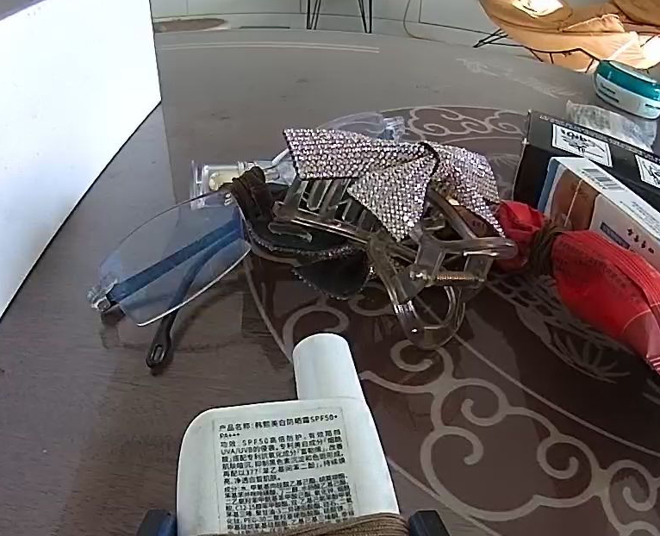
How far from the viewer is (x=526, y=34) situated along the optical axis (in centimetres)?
149.3

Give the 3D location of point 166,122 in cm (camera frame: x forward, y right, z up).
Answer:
(28.7, -9.0, 8.6)

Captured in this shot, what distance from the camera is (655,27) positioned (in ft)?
4.998

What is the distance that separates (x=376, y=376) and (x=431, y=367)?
0.017 meters

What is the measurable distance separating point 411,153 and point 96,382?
0.112m

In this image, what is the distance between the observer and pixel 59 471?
11.6 centimetres

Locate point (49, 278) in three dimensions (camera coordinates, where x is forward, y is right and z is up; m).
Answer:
(0.176, -0.102, 0.000)

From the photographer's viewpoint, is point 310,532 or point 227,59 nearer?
point 310,532

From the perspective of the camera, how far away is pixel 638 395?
147mm

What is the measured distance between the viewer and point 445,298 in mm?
158

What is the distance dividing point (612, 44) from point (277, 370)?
65.17 inches

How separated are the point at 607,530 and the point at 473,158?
12.2 centimetres

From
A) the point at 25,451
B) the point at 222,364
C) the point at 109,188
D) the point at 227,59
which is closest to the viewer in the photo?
the point at 25,451

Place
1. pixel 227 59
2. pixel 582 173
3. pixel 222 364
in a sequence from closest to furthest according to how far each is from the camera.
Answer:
1. pixel 222 364
2. pixel 582 173
3. pixel 227 59

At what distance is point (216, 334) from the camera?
15.6 cm

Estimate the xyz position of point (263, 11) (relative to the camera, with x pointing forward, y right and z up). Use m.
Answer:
(2.332, -0.285, 1.249)

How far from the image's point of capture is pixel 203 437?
10.5 cm

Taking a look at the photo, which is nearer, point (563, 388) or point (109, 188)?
point (563, 388)

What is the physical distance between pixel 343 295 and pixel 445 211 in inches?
1.56

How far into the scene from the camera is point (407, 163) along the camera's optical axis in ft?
0.486

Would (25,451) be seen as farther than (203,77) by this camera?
No

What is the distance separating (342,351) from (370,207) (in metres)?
0.037

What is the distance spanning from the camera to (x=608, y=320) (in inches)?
4.95
